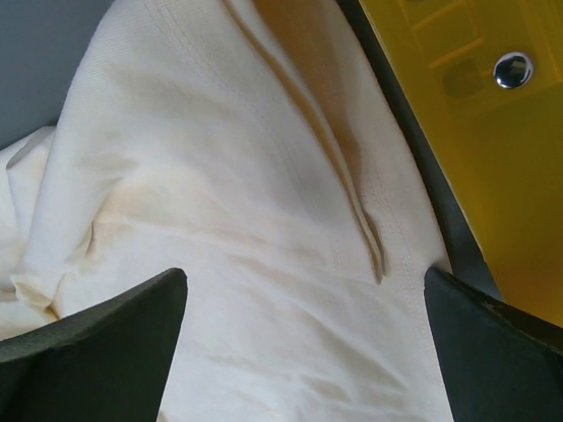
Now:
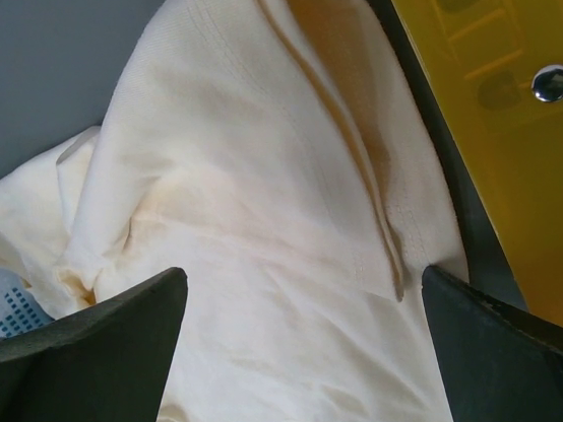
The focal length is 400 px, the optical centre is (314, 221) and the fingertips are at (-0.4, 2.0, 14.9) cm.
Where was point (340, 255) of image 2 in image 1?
[317, 245]
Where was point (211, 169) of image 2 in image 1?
[177, 168]
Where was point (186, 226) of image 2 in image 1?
[153, 226]
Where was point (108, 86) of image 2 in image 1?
[58, 86]
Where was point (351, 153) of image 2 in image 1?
[322, 146]
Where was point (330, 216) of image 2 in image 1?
[306, 208]
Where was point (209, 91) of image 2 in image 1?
[172, 90]
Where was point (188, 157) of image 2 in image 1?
[152, 157]
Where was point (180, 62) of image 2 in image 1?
[139, 61]
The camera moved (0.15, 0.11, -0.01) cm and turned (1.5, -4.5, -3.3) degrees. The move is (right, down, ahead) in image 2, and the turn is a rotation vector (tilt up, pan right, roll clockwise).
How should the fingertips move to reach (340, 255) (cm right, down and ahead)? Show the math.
Match in image 1: (317, 245)
Lens distortion: small
Without the rotation = (317, 245) rotated by (-1.5, 4.5, 3.3) degrees = (347, 257)
Shift in x = 347 − 340 = 7 px, too small to triangulate
Estimated depth ≈ 16.4 cm
Right of the camera = (x − centre x) × depth ÷ focal length = (340 − 314) × 16.4 ÷ 400 = 1.1 cm
Down from the camera = (y − centre y) × depth ÷ focal length = (255 − 221) × 16.4 ÷ 400 = 1.4 cm
From the fingertips = (right, down, depth) − fingertips = (1.1, 1.4, 16.4) − (-0.4, 2.0, 14.9) = (1.5, -0.6, 1.5) cm
Would the fingertips close on that exact spot? maybe
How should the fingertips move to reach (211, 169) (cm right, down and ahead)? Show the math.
Match in image 1: (177, 168)
Lens distortion: small
Without the rotation = (177, 168) rotated by (-1.5, 4.5, 3.3) degrees = (214, 173)
Shift in y = 173 − 169 = 4 px, too small to triangulate
Estimated depth ≈ 17.9 cm
Right of the camera = (x − centre x) × depth ÷ focal length = (211 − 314) × 17.9 ÷ 400 = -4.6 cm
Down from the camera = (y − centre y) × depth ÷ focal length = (169 − 221) × 17.9 ÷ 400 = -2.3 cm
From the fingertips = (right, down, depth) − fingertips = (-4.6, -2.3, 17.9) − (-0.4, 2.0, 14.9) = (-4.2, -4.3, 3.0) cm
Would the fingertips close on that exact spot? no
